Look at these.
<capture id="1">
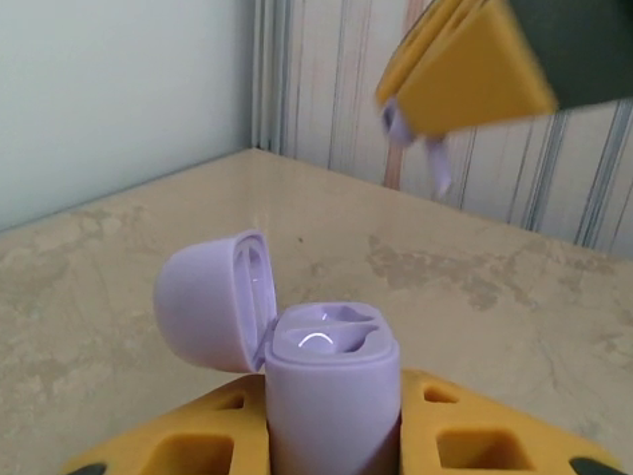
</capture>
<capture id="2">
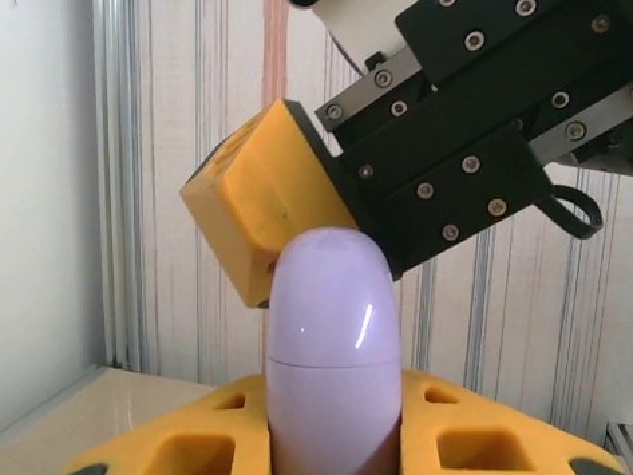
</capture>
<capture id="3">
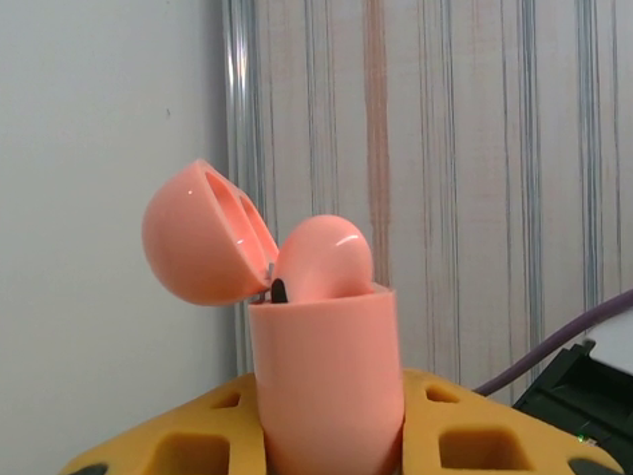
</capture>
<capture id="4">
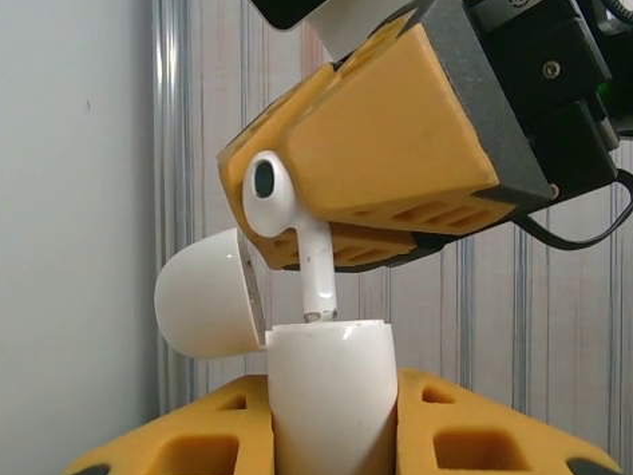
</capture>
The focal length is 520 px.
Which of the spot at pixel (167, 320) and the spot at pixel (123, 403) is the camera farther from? spot at pixel (123, 403)
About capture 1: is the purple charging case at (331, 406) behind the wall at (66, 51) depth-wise No.
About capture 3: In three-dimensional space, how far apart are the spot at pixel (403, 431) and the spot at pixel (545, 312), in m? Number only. 0.707
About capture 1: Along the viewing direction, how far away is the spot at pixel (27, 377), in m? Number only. 0.391
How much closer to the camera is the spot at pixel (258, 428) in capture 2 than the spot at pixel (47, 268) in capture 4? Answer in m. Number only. 0.659
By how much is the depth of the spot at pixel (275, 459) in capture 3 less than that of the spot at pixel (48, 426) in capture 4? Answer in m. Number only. 0.679
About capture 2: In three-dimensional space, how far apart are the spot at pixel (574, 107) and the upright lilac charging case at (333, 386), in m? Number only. 0.124
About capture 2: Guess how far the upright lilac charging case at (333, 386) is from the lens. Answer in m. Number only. 0.070
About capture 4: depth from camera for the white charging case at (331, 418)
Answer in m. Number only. 0.076
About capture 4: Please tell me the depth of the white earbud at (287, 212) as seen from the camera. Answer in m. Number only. 0.094
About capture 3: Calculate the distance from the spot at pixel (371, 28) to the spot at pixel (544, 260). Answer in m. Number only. 0.433
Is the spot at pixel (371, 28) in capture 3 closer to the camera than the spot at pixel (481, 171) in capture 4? No.
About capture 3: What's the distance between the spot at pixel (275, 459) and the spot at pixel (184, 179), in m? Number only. 0.043
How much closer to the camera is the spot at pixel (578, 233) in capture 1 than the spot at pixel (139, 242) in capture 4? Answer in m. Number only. 0.197
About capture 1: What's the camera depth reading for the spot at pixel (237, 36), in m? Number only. 0.897
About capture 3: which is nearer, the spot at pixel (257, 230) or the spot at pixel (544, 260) spot at pixel (257, 230)
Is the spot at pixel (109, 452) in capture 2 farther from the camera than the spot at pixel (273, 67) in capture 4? No.
